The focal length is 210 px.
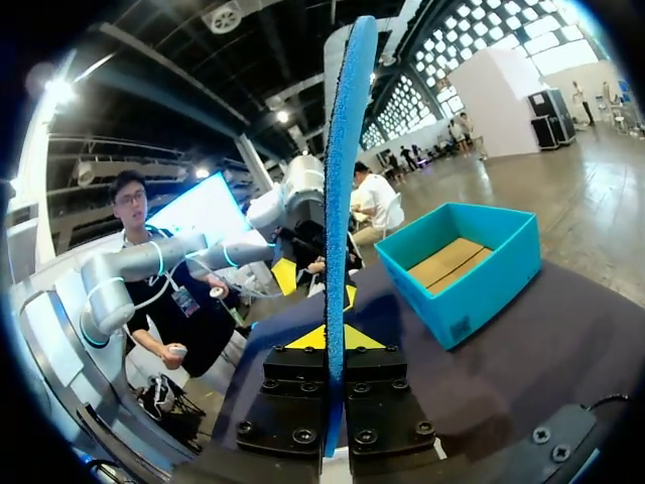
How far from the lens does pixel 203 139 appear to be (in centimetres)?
491.7

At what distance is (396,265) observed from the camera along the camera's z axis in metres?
0.451

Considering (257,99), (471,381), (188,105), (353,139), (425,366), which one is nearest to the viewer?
(353,139)

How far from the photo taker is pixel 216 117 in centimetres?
444.6

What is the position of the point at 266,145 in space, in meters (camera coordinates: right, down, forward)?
(-2.598, -3.777, 6.898)

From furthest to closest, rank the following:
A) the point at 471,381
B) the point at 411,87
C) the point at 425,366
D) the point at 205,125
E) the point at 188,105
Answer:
1. the point at 411,87
2. the point at 205,125
3. the point at 188,105
4. the point at 425,366
5. the point at 471,381

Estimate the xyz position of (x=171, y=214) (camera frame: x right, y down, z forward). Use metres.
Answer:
(-1.507, -0.308, 1.491)

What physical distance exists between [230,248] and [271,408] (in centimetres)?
61.5

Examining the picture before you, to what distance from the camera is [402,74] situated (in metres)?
5.535

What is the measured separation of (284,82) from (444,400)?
6.899 m

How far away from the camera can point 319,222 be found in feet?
1.084

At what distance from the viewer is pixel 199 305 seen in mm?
800

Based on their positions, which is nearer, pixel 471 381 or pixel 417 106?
pixel 471 381

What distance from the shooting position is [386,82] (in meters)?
6.154

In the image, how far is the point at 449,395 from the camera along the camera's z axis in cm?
24.4

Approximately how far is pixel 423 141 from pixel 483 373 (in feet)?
26.224

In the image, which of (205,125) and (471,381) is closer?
(471,381)

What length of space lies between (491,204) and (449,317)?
2.988m

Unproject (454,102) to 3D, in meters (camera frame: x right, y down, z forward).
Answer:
(3.598, -4.476, 4.643)

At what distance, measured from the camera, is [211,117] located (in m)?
4.263

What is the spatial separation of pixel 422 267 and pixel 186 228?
1894 mm

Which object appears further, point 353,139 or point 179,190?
point 179,190

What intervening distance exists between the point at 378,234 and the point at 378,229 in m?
0.061
